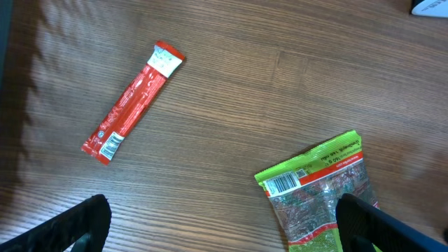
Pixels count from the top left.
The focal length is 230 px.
sideways alignment to the red-and-white packet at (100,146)	138 mm to the left
the red-and-white packet axial distance ahead of gripper	146 mm
